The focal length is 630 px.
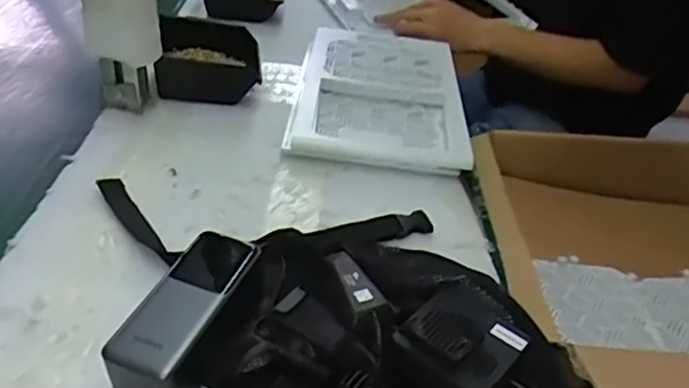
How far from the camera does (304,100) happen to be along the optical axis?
2.619ft

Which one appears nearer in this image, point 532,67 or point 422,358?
point 422,358

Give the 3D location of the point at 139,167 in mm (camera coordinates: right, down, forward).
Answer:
(-211, -27, 648)

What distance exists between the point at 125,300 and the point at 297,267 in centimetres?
13.9

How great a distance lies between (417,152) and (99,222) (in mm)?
367

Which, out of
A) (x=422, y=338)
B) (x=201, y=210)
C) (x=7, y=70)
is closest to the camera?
(x=422, y=338)

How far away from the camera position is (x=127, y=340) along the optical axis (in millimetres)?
414

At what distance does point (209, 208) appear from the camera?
0.621m

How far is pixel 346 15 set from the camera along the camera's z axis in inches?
45.29

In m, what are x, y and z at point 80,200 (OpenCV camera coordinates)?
(-0.247, 0.006, 0.591)

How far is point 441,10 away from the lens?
3.549ft

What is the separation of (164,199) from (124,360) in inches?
9.47

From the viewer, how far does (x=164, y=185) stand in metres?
0.637

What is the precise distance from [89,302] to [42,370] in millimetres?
67

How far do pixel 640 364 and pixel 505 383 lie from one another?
0.655 feet

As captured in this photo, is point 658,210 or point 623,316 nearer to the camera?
point 623,316

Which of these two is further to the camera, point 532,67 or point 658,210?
point 532,67

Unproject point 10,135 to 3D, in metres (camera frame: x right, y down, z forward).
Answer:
(-0.392, -0.069, 0.741)

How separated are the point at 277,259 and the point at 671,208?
0.854 meters

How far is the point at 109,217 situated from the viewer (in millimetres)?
581

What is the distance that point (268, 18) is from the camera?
107.6 centimetres

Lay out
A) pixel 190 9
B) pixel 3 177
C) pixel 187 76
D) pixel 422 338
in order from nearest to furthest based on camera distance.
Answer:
pixel 422 338, pixel 3 177, pixel 187 76, pixel 190 9

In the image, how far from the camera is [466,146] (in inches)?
29.22
